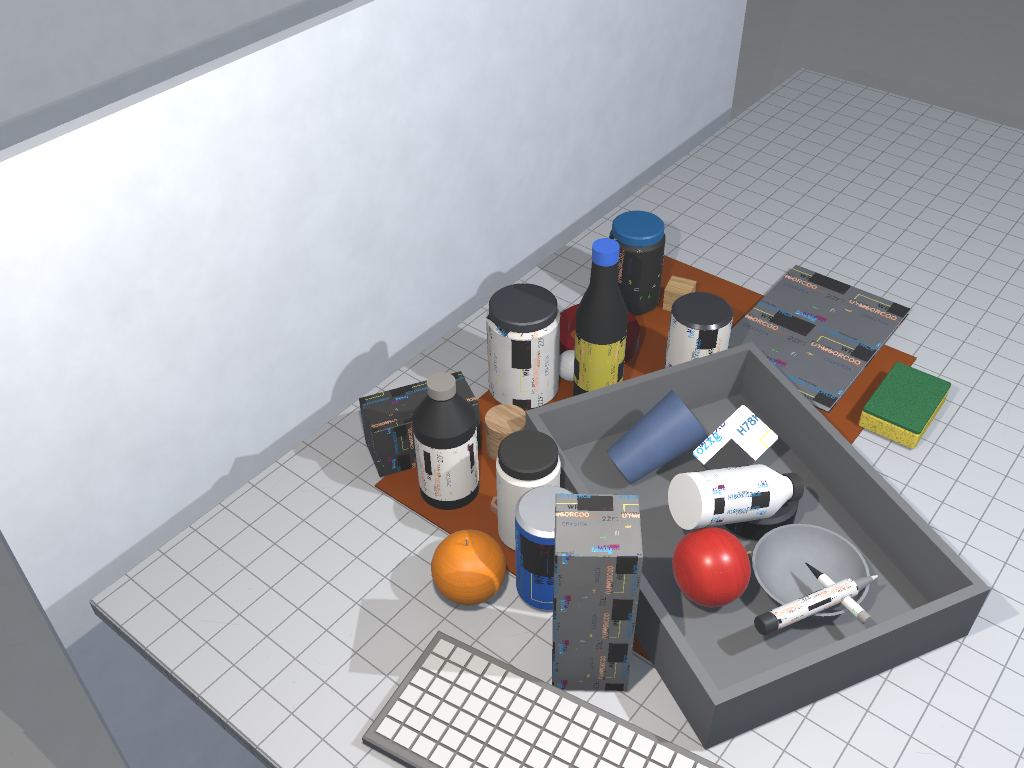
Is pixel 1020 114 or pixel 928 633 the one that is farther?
pixel 1020 114

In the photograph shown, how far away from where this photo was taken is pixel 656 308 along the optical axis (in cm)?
138.8

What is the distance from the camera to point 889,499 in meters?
1.027

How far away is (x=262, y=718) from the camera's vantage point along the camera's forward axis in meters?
0.934

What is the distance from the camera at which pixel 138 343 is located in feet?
3.707

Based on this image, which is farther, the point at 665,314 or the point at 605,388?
the point at 665,314

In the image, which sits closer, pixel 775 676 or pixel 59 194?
pixel 775 676

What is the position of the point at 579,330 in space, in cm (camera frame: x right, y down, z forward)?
(7.8, -6.2, 115.6)

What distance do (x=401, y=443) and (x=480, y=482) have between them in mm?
101

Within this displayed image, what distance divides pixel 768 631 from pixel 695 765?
142mm

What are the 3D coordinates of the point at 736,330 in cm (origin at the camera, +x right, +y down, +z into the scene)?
(29.9, -7.1, 133.3)

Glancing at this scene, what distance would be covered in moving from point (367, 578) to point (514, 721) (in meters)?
0.234

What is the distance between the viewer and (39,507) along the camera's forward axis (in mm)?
1116

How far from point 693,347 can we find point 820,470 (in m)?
0.205

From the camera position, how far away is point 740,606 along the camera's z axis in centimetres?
101.3

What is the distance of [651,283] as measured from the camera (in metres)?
1.340

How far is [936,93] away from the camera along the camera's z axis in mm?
3638
